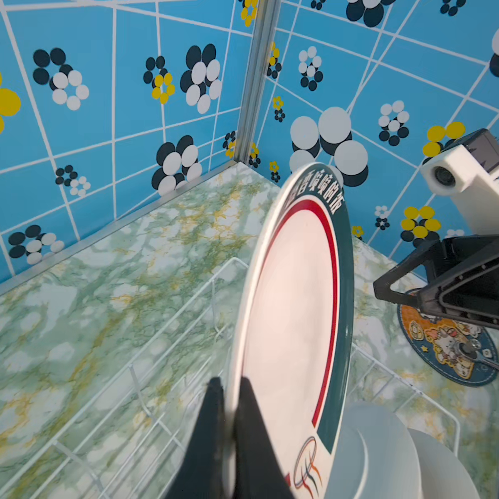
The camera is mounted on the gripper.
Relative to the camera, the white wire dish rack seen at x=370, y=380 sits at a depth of 45.4 centimeters.
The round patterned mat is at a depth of 51.8 centimeters.
